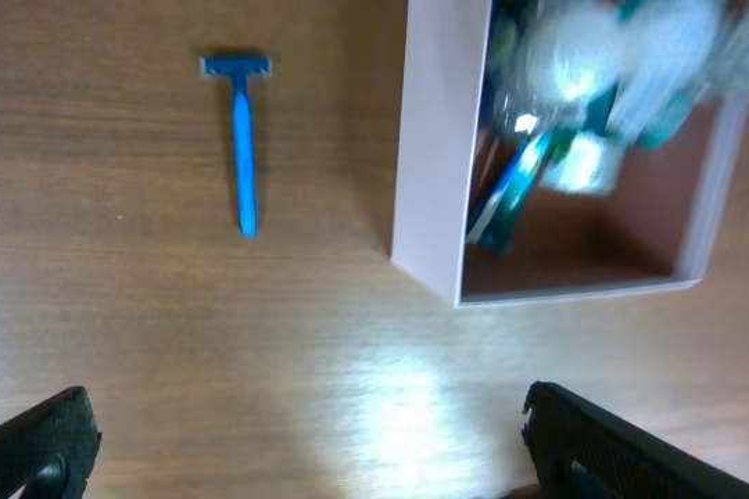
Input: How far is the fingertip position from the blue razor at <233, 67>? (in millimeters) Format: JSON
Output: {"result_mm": 239}
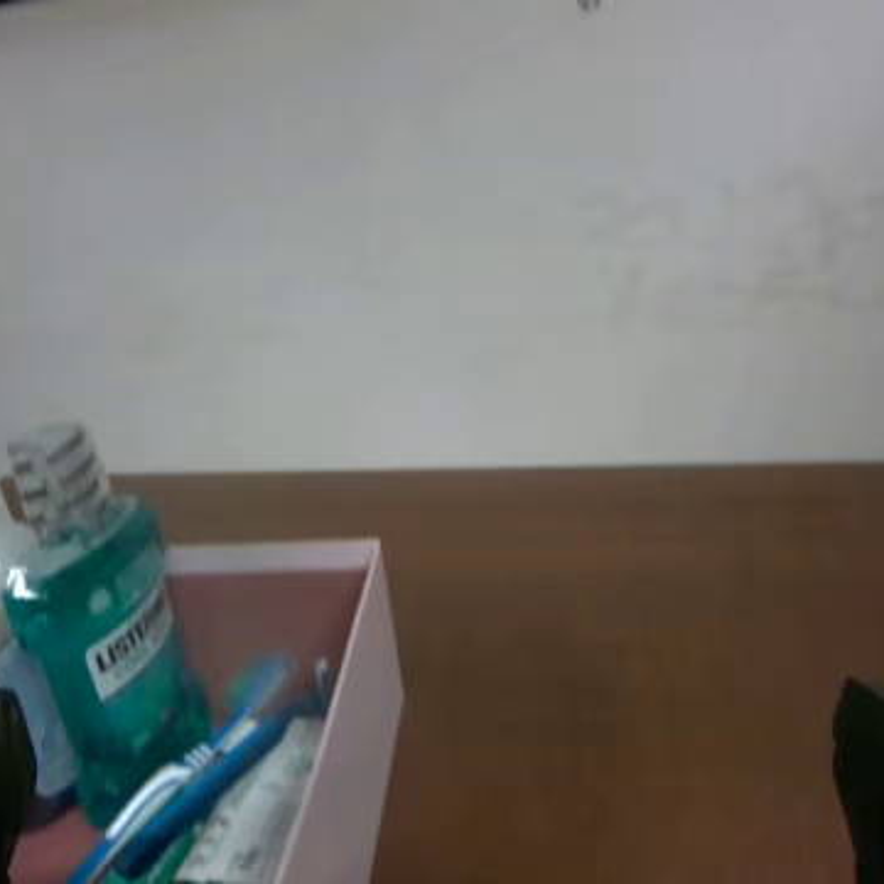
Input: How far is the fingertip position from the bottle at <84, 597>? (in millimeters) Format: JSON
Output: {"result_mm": 249}
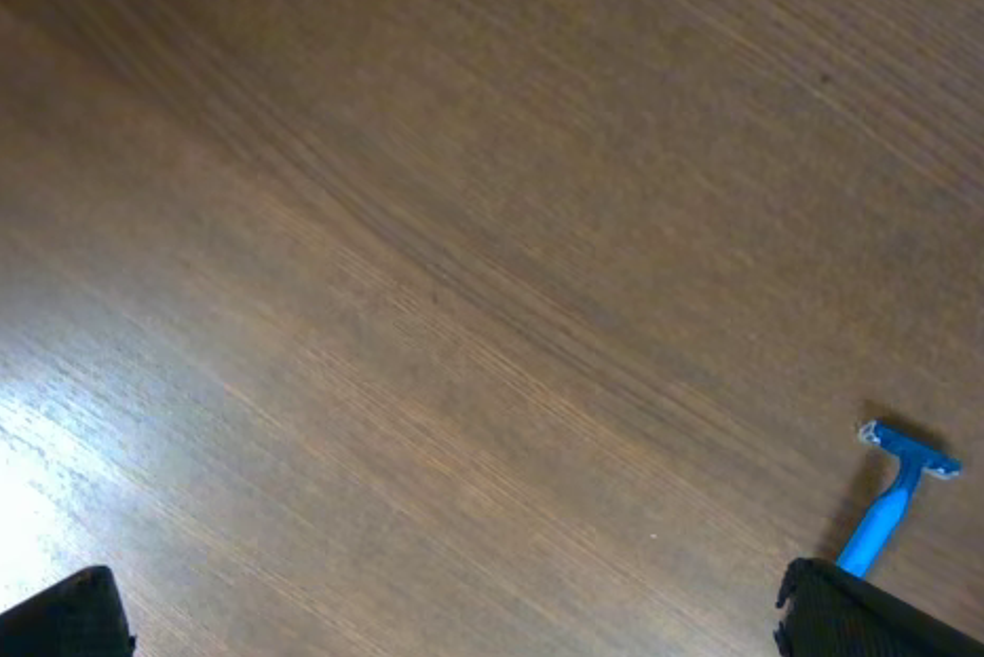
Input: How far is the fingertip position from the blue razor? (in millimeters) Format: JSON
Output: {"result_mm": 298}
